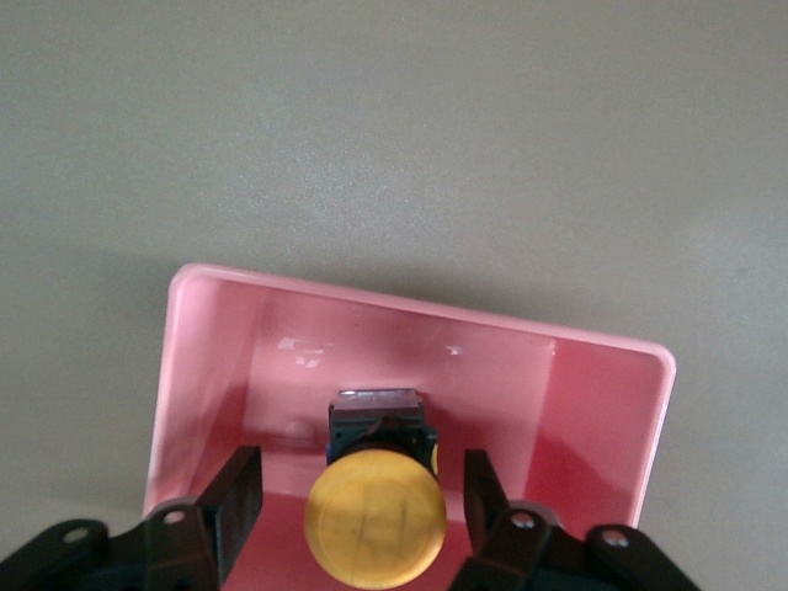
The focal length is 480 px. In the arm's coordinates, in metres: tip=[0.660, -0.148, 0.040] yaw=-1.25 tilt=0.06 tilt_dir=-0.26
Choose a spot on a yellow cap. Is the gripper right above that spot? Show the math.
Yellow cap: pixel (376, 507)
Going straight down, the gripper lands at: (365, 470)
Offset right in the image ≈ 0.004 m
Offset up in the image ≈ 0.006 m, ignoring height (the point only appears below the landing spot because of the viewpoint)
Image right, in the arm's axes = (cos(yaw), sin(yaw)) = (cos(-1.25), sin(-1.25)) = (0.315, -0.949)
Image up, in the arm's axes = (-sin(yaw), cos(yaw)) = (0.949, 0.315)
Move = offset right × image right + offset up × image up = 0.004 × (0.315, -0.949) + 0.006 × (0.949, 0.315) = (0.007, -0.002) m
Goal = tip + move = (0.660, -0.148) + (0.007, -0.002) = (0.667, -0.150) m
Length of the move = √(0.007² + (-0.002)²) = 0.007 m
Lined up (within 0.02 m)? 0.007 < 0.02, so yes
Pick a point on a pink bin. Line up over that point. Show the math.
Pink bin: pixel (564, 405)
Going straight down, the gripper lands at: (365, 470)
Offset right in the image ≈ 0.080 m
Offset up in the image ≈ 0.012 m
Image right, in the arm's axes = (cos(yaw), sin(yaw)) = (cos(-1.25), sin(-1.25)) = (0.315, -0.949)
Image up, in the arm's axes = (-sin(yaw), cos(yaw)) = (0.949, 0.315)
Move = offset right × image right + offset up × image up = 0.080 × (0.315, -0.949) + 0.012 × (0.949, 0.315) = (0.037, -0.072) m
Goal = tip + move = (0.660, -0.148) + (0.037, -0.072) = (0.697, -0.220) m
Length of the move = √(0.037² + (-0.072)²) = 0.081 m
Lined up before the move (within 0.02 m)? 0.081 ≥ 0.02, so no
